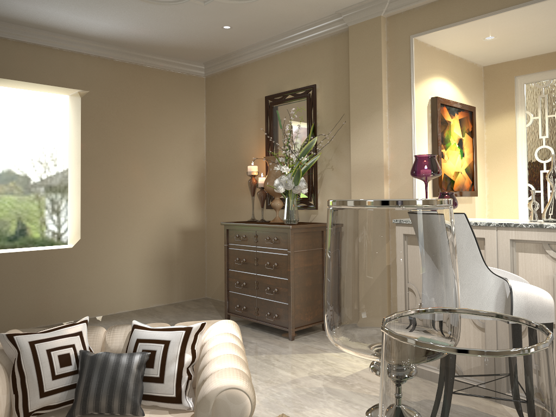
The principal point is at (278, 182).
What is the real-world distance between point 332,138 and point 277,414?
2.10 metres

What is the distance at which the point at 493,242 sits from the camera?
7.76ft

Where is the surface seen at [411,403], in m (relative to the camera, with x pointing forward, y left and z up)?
(0.61, -0.17, -0.28)

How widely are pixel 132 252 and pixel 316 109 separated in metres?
2.11

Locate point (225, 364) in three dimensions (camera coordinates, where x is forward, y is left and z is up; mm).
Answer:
(1314, 143, -497)

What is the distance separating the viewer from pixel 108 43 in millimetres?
4226

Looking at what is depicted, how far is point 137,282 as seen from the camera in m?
4.40

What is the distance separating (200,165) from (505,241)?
3236mm

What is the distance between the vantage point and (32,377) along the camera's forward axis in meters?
1.40

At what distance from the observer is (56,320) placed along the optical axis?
12.8 ft

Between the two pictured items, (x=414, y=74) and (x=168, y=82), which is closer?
(x=414, y=74)

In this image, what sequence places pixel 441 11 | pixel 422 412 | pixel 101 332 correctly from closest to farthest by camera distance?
pixel 422 412 < pixel 101 332 < pixel 441 11

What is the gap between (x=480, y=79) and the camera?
391 centimetres

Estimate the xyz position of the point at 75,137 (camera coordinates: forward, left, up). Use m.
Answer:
(4.17, 1.75, 0.39)

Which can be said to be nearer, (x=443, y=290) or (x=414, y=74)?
(x=443, y=290)

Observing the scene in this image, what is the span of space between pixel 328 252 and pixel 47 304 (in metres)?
3.63

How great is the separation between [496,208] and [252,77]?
237 centimetres

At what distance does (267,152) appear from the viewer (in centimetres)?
420

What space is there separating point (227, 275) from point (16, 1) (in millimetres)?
2510

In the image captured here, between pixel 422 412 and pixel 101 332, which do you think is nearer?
pixel 422 412

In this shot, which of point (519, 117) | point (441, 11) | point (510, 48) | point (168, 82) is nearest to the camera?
point (441, 11)

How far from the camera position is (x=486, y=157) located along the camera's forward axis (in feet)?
12.9

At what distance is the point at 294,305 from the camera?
134 inches
